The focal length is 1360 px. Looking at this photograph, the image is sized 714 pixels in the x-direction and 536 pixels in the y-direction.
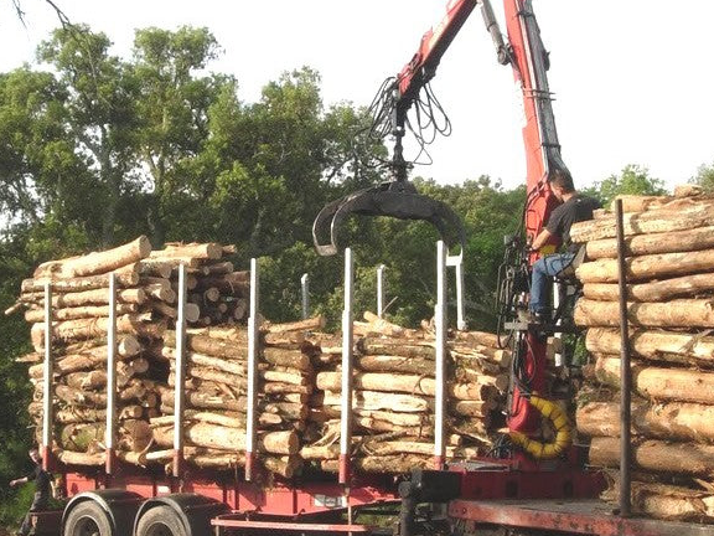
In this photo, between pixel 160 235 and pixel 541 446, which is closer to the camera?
pixel 541 446

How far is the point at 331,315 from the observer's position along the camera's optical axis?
1449 inches

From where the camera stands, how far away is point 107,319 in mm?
16722

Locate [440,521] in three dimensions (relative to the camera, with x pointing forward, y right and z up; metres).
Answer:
(11.67, 0.72, -2.17)

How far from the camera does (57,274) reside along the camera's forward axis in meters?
18.1

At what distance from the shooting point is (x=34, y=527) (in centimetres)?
1739

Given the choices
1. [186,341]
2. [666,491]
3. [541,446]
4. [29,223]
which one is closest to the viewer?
[666,491]

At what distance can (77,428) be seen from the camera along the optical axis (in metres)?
17.3

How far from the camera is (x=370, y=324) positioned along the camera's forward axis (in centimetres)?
1495

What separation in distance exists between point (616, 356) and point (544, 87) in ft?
15.8

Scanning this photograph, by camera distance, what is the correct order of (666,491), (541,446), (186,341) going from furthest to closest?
(186,341) → (541,446) → (666,491)

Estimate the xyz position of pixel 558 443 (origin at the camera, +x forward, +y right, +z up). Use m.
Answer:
(12.64, 1.86, -1.62)

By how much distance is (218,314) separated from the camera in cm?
1696

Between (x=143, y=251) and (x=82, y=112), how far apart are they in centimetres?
1908

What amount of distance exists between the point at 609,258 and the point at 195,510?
6.81 m

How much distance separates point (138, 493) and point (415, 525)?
588 cm

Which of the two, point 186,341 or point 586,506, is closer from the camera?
point 586,506

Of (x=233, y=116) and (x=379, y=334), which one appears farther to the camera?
(x=233, y=116)

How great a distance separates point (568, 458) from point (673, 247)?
3.60m

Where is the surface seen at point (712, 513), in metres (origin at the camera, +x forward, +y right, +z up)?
(9.19, 2.37, -1.64)

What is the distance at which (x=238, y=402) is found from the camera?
1502 centimetres

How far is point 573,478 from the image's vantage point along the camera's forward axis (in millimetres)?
12725

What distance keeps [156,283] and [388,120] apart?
11.2ft
